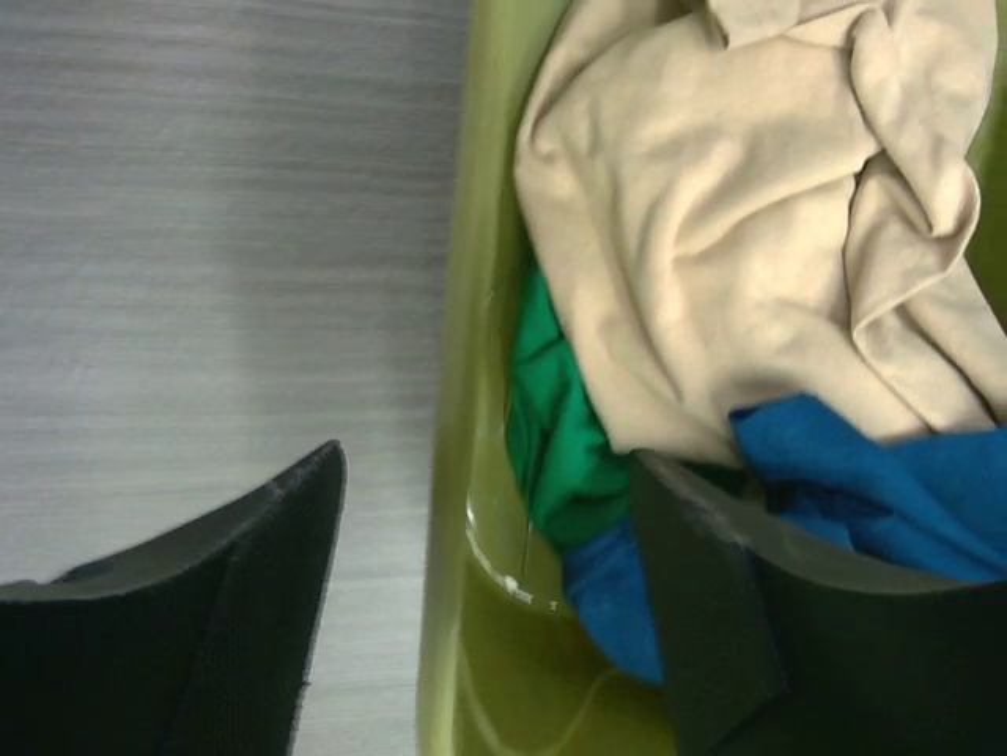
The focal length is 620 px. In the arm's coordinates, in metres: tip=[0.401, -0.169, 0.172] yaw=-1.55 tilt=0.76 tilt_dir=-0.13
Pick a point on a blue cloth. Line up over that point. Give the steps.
Blue cloth: at (921, 503)
Where the gripper would land: (447, 379)
Error right in the picture ≈ 0.157 m
Error up in the picture ≈ -0.031 m
Picture right, in the arm's axes = (cos(yaw), sin(yaw)) = (cos(-1.55), sin(-1.55)) = (0.021, -1.000)
Picture up, in the arm's axes = (-sin(yaw), cos(yaw)) = (1.000, 0.021)
Move = error right * picture right + error up * picture up = 0.157 * (0.021, -1.000) + (-0.031) * (1.000, 0.021) = (-0.028, -0.158) m
Goal = tip + move = (0.401, -0.169) + (-0.028, -0.158) = (0.373, -0.327) m
Distance to move = sqrt((-0.028)^2 + (-0.158)^2) = 0.160 m
Lined up before the move (within 0.02 m)? 0.160 >= 0.02, so no
